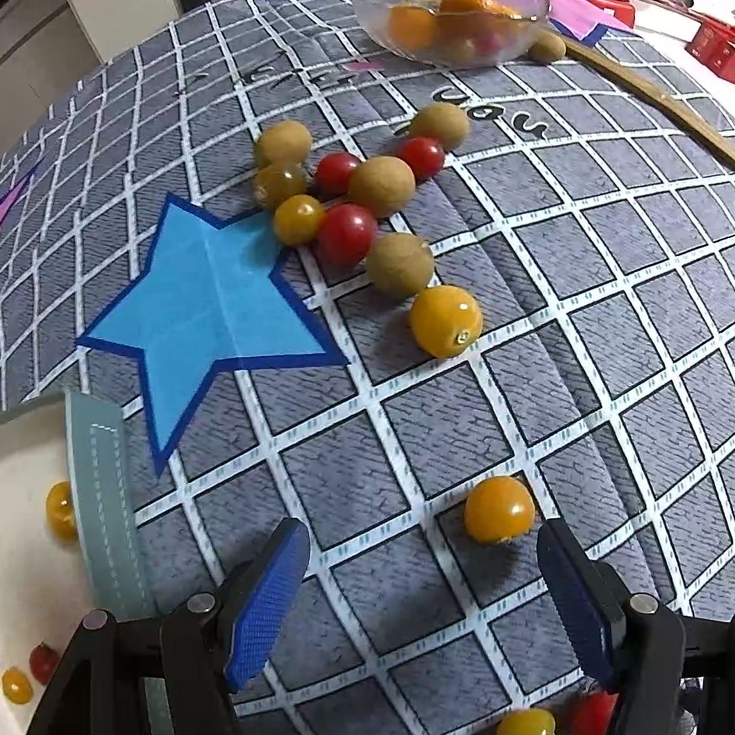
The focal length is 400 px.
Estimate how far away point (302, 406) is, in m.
0.135
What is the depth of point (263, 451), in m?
0.131
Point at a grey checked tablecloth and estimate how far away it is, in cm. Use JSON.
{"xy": [642, 316], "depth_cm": 14.7}
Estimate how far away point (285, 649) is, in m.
0.120
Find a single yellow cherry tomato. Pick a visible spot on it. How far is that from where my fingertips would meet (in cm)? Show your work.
Where the fingertips would meet: at (421, 522), depth ≈ 13.1 cm
Single yellow cherry tomato: at (498, 510), depth ≈ 11.6 cm
Forward = object depth − fingertip depth = 11.6 − 13.1 = -1.5 cm
Right of the fingertips ≈ 2.3 cm
Down from the fingertips ≈ -0.7 cm
Straight-line distance = √(forward² + right² + down²) = √((-1.5)² + 2.3² + (-0.7)²) = 2.8 cm
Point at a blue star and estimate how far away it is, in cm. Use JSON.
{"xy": [206, 316], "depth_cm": 13.9}
